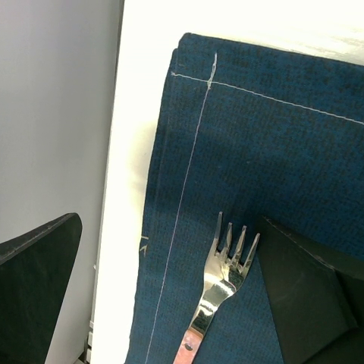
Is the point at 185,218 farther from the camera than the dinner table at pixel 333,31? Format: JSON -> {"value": true}
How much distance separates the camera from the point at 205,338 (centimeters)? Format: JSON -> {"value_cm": 19.2}
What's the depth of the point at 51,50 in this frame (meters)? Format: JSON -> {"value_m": 0.172}
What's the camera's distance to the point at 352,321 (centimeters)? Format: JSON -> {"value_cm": 6.6}
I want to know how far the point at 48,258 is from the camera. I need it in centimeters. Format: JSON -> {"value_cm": 11.2}
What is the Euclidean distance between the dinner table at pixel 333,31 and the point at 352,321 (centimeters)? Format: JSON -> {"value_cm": 10.2}
